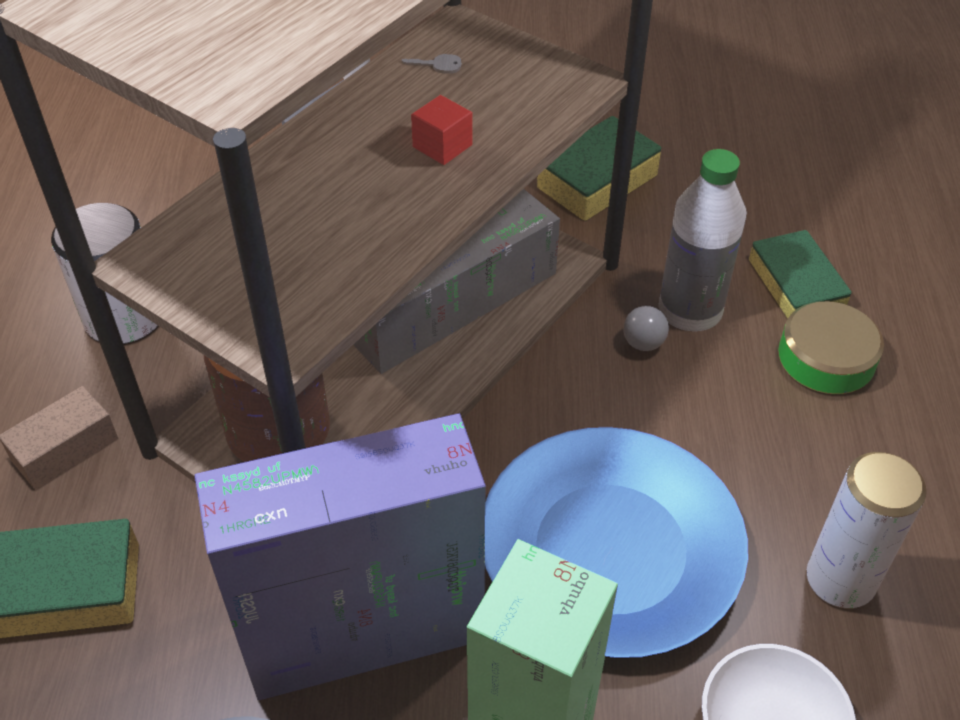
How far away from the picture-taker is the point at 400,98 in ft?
3.017

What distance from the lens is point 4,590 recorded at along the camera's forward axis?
2.730ft

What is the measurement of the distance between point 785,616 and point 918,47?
0.785 meters

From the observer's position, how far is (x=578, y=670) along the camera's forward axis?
0.626 metres

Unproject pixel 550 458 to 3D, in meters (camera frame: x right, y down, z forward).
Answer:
(0.057, 0.080, 0.932)

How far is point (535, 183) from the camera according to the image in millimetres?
1179

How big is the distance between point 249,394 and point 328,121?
0.224 metres

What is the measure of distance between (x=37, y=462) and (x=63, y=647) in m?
0.155

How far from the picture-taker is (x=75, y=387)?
100.2 centimetres

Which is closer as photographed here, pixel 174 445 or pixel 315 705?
pixel 315 705

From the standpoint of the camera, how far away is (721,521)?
893 mm

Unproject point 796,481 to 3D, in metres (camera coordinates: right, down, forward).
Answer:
(0.259, 0.099, 0.938)

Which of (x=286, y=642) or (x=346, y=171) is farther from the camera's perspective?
(x=346, y=171)

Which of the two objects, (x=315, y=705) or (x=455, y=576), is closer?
(x=455, y=576)

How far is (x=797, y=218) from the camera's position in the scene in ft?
3.756

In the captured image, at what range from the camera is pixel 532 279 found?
1.056m

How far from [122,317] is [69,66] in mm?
412
